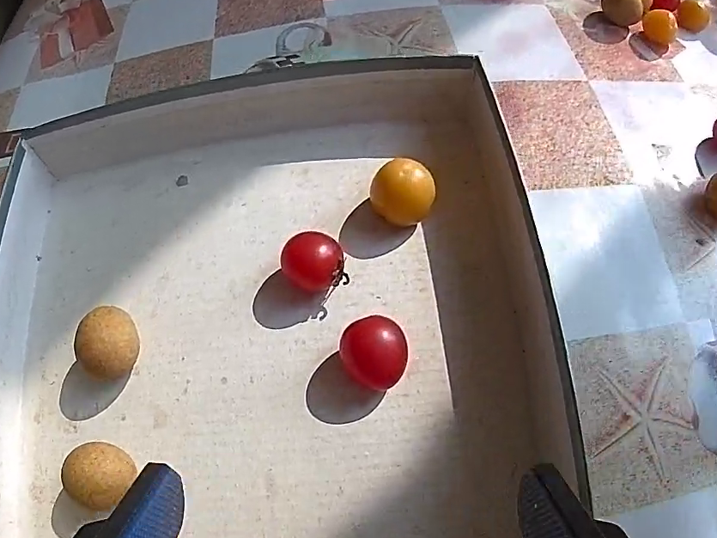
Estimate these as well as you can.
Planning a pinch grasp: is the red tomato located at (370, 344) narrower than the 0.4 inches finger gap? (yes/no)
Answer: no
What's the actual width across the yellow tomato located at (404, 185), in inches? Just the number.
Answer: 0.9
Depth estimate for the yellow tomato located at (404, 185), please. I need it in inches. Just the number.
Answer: 7.4
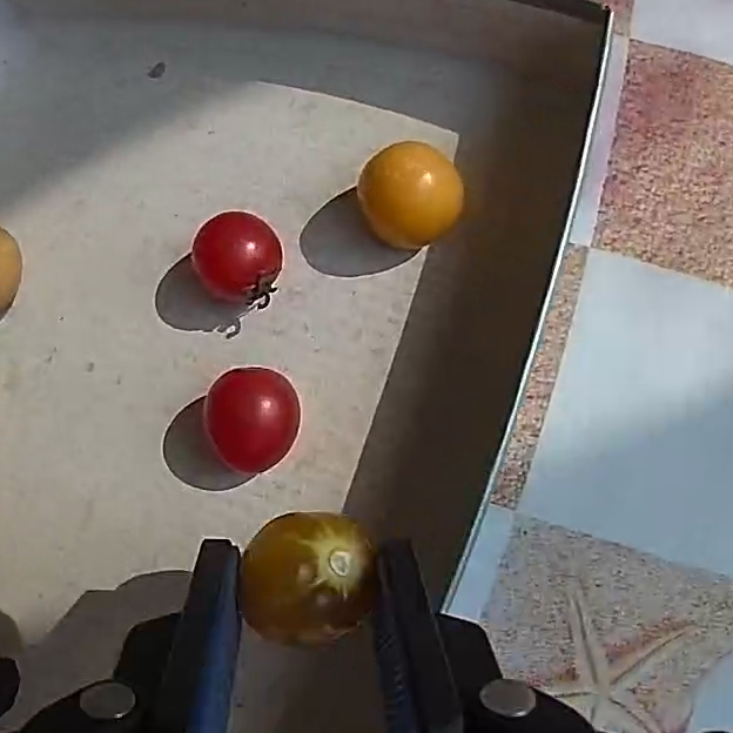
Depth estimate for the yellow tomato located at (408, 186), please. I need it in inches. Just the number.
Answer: 6.2
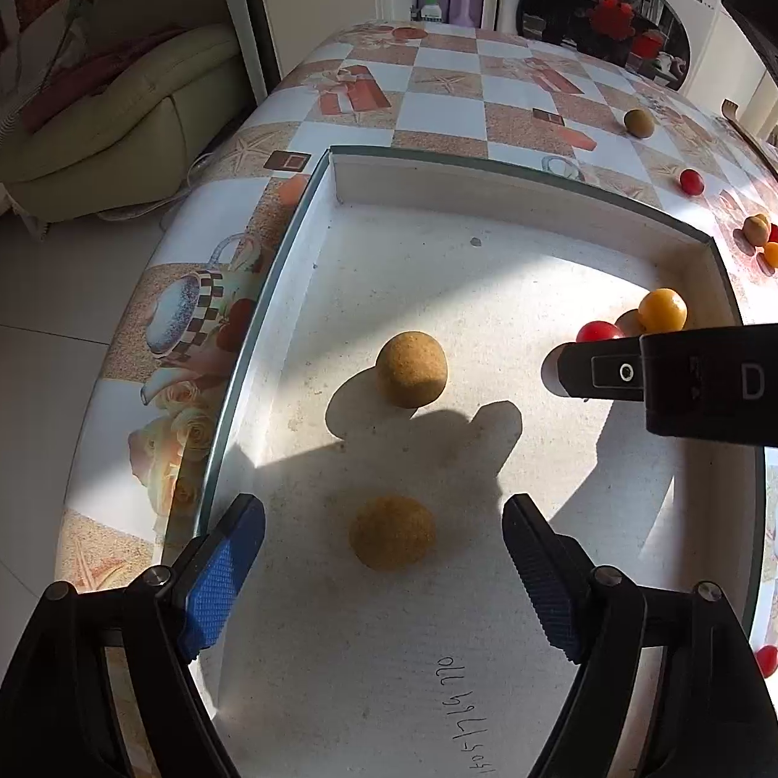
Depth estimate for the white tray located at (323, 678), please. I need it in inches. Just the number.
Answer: 4.4
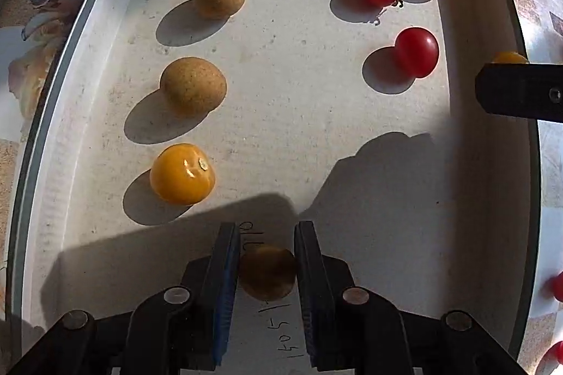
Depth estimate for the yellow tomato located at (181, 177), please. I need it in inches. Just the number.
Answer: 4.7
